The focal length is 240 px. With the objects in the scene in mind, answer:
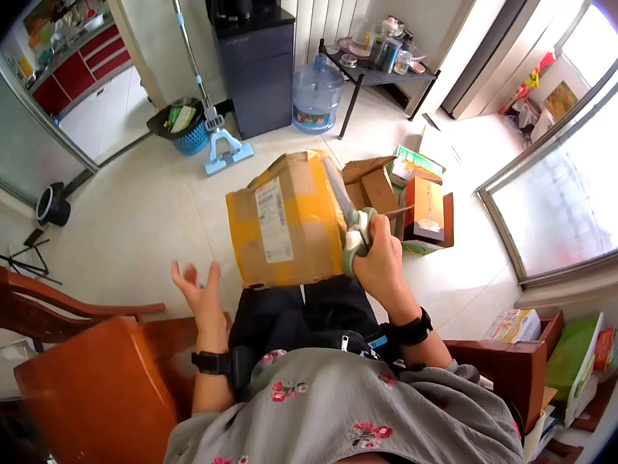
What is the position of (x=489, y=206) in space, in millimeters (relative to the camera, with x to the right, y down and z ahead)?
(1206, -172, 1241)

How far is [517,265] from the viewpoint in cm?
114.2

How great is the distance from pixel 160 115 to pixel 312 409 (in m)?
1.483

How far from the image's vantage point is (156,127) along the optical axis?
1.000 m

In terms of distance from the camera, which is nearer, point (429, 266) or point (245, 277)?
point (245, 277)

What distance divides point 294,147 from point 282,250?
1087mm

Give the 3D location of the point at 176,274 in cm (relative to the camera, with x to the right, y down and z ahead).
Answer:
(-22.7, 7.2, 35.8)

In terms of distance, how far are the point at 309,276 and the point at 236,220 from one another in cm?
19.5

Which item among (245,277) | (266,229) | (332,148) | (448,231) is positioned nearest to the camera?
(266,229)

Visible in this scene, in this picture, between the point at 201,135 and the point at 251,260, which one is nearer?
the point at 251,260

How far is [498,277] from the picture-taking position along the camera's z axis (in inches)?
44.95

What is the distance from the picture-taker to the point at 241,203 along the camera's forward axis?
0.431 meters

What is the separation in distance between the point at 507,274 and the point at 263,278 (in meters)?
1.591

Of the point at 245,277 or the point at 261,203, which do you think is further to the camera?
the point at 245,277

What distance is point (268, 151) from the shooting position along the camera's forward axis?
1280mm

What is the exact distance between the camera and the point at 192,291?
335mm

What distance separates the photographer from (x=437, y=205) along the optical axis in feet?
3.205

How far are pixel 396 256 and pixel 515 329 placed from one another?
121.9 centimetres

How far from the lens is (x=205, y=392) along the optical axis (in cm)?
27.6

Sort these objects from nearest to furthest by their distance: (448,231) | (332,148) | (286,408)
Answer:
(286,408)
(448,231)
(332,148)

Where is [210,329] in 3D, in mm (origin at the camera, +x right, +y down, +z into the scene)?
(-152, 149, 320)

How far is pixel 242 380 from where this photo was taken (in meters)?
0.312

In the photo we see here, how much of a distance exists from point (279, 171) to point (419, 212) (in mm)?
806
